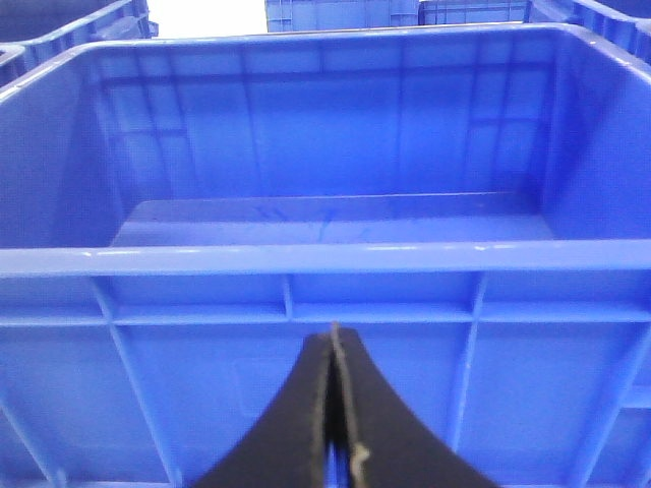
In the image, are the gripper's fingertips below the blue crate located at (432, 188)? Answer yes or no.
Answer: yes
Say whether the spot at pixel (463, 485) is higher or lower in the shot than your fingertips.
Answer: lower
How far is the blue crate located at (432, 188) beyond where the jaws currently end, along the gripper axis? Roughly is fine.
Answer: 39 cm
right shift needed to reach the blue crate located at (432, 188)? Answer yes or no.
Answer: yes
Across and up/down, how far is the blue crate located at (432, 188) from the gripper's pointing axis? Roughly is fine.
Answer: 11 cm right, 6 cm down
